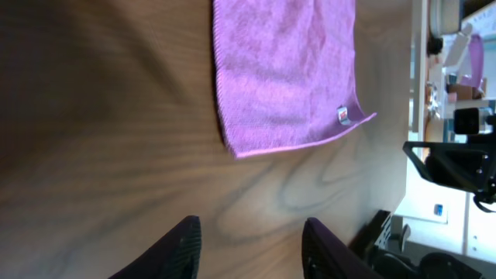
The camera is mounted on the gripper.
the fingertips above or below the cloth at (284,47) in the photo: Below.
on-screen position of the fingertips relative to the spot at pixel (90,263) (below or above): Above.
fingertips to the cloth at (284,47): 8.1 inches.
